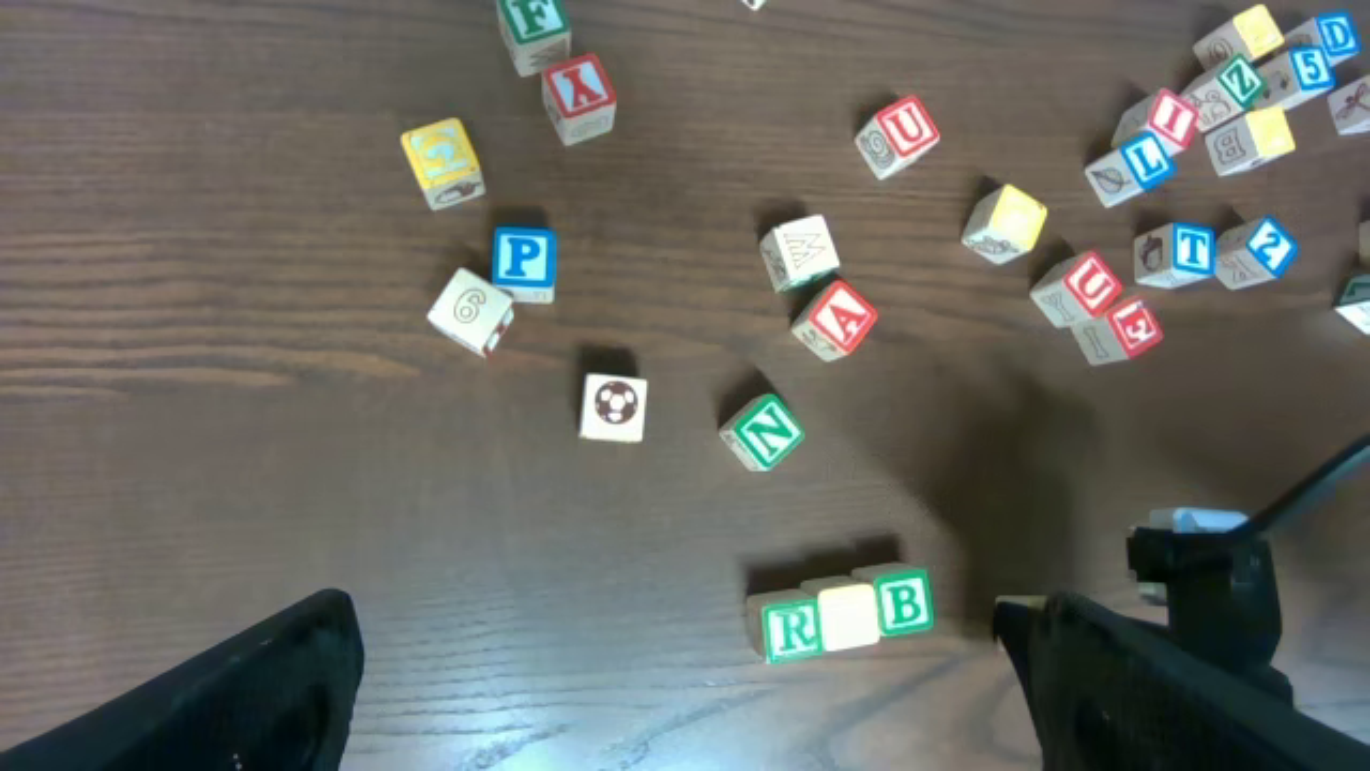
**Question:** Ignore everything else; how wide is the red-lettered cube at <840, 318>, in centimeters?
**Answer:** 3.9 cm

